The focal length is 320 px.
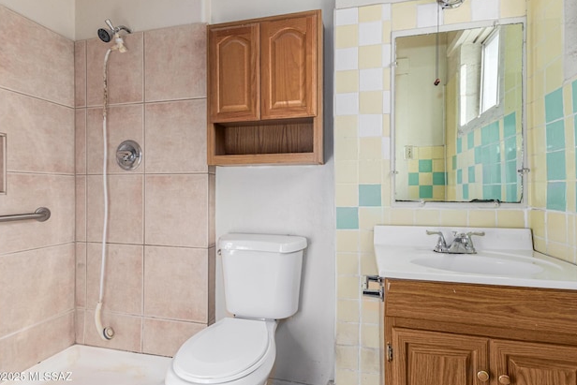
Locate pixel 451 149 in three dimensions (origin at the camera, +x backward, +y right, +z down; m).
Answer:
(-1.36, 0.70, -0.19)

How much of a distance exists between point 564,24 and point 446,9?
44 cm

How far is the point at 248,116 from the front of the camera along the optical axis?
4.92 ft

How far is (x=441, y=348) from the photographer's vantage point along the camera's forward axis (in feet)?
2.98

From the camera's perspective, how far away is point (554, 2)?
111 cm

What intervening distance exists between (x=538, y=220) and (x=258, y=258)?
115 cm

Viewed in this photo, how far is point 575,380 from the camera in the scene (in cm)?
82

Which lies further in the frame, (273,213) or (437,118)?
(273,213)

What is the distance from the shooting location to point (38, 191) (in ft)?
5.41

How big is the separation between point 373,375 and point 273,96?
1.33 meters

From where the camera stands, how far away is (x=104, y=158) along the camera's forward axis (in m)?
1.78

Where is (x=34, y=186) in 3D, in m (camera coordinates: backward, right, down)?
(-1.62, -1.29, -0.03)

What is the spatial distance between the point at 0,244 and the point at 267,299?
1259mm

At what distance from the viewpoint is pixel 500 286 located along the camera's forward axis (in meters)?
0.87

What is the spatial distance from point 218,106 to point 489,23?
1224mm

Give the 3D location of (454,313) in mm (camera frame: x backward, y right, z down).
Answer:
(-904, 476, 346)

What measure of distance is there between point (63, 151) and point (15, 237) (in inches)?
20.1

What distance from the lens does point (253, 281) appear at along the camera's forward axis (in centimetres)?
149

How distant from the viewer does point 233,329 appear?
4.50ft

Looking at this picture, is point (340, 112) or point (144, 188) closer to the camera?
point (340, 112)

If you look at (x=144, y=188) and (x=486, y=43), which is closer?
(x=486, y=43)
